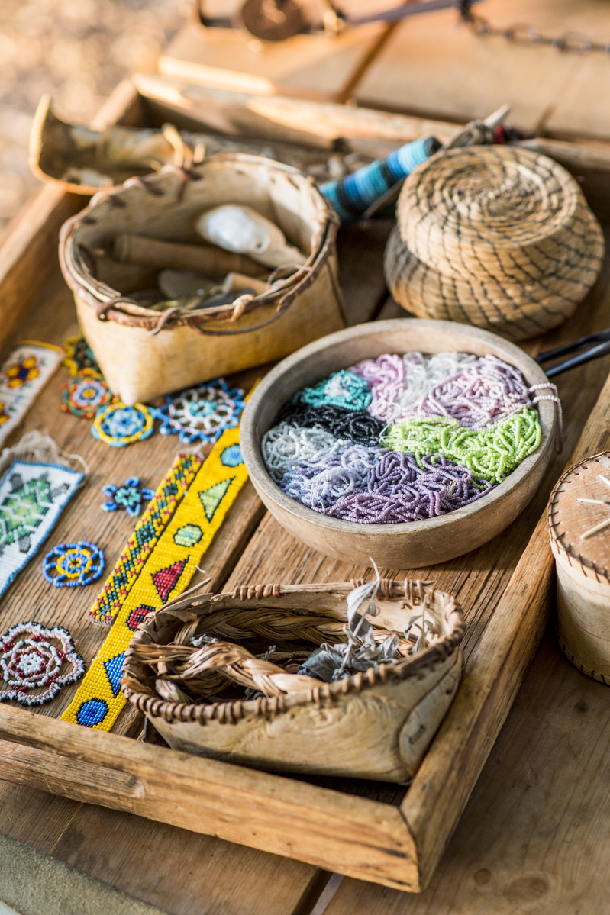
**Question:** What's the camera depth reading for the coiled grass basket at (493, 242)?
**Answer:** 880 millimetres

**Question:** Does the gap between the lens and the bark canoe-shaped vessel at (322, 713) exceed 1000 millimetres?
**Answer:** No

**Question:** Depth reading at the wooden bowl at (413, 533)?
**Answer:** 770 millimetres

**Question:** How far is the surface at (221, 15) from where the picture was taken?
**Answer:** 1214 millimetres

**Question:** Give an estimate of the distance between the wooden bowl at (413, 533) and the coiled grass basket at (493, 242).
**Answer:** 219 millimetres

**Question:** If I'm looking through this camera, how far away is the surface at (466, 591)?
**Answer:** 812 millimetres

